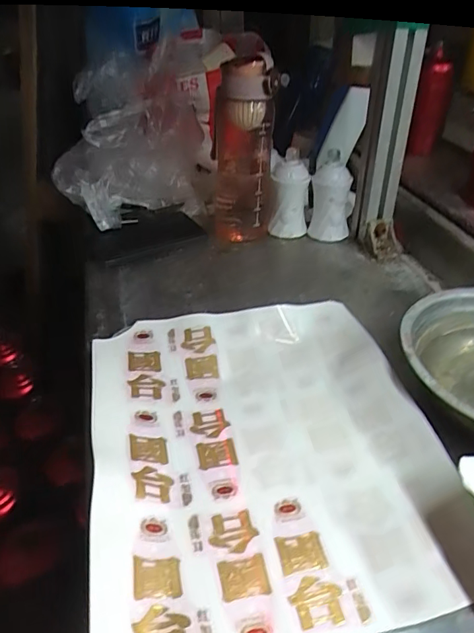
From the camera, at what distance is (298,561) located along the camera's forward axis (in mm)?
326

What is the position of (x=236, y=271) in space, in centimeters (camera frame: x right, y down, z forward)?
(-0.1, -6.2, 66.6)

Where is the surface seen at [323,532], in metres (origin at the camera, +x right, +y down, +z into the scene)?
(0.061, 0.152, 0.343)

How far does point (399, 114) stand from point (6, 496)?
688mm

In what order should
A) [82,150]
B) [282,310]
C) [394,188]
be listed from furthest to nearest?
1. [82,150]
2. [394,188]
3. [282,310]

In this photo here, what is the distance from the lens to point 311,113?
3.431 ft

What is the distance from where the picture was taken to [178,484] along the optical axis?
0.370m

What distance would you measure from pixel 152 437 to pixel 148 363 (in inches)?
3.51

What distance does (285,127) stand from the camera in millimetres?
1059

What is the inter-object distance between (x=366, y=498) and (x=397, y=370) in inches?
5.24

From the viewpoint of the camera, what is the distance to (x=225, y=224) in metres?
0.732

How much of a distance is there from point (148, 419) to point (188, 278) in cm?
26.0

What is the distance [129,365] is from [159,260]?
24.0cm

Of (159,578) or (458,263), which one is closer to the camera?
(159,578)

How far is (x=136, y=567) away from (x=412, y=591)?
176mm

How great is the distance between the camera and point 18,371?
2.600 feet

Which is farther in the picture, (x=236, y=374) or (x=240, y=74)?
(x=240, y=74)

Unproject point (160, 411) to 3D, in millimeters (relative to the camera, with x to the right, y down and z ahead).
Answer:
(-67, 83, 426)

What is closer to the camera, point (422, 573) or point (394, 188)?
point (422, 573)

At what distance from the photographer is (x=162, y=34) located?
1018mm

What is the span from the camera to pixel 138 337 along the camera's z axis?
492mm

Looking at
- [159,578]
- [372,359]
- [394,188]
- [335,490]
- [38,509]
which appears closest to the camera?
[159,578]

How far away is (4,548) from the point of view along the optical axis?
1.926ft
